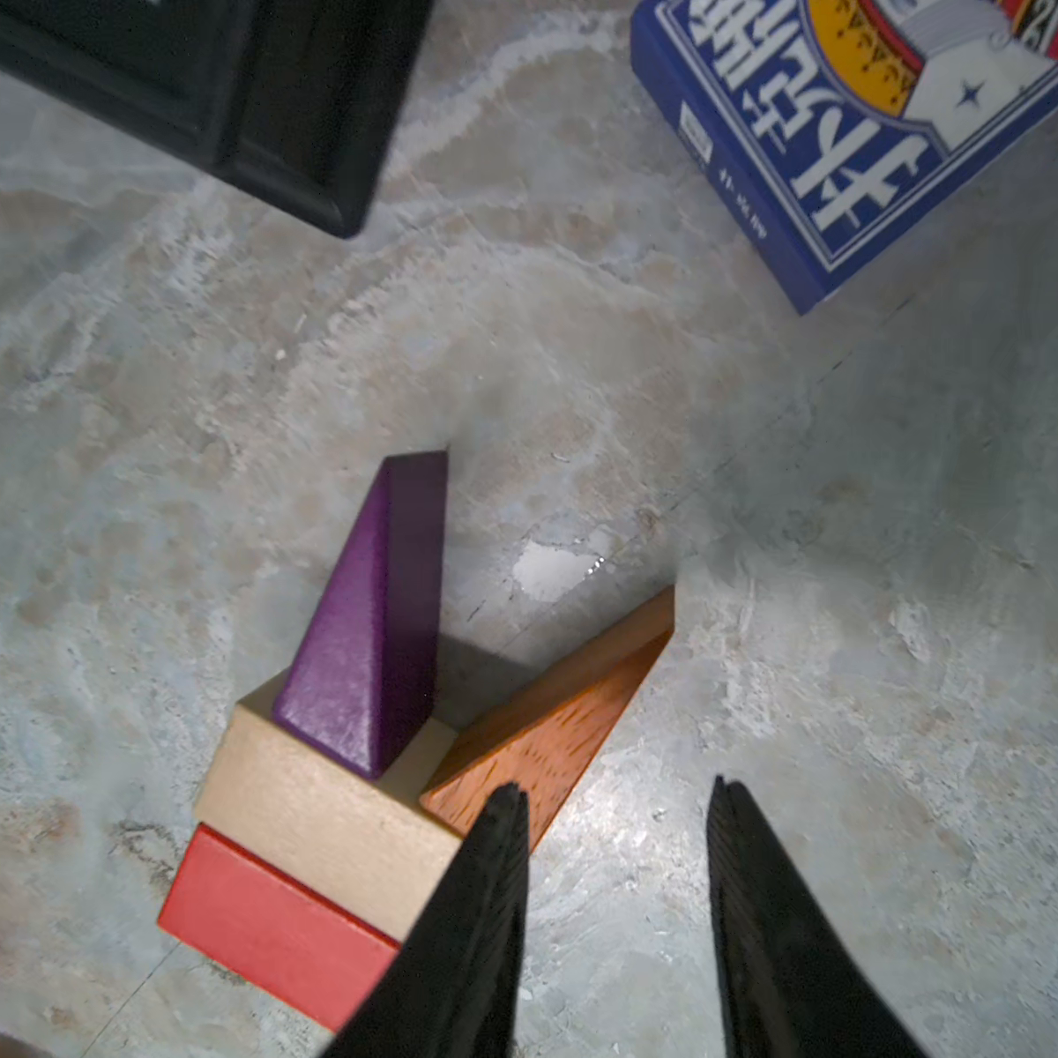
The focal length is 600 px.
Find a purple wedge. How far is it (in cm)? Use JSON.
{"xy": [371, 630], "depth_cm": 12.3}
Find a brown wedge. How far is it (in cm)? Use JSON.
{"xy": [553, 714], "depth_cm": 12.2}
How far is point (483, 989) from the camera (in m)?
0.07
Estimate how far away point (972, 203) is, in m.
0.13
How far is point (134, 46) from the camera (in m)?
0.10
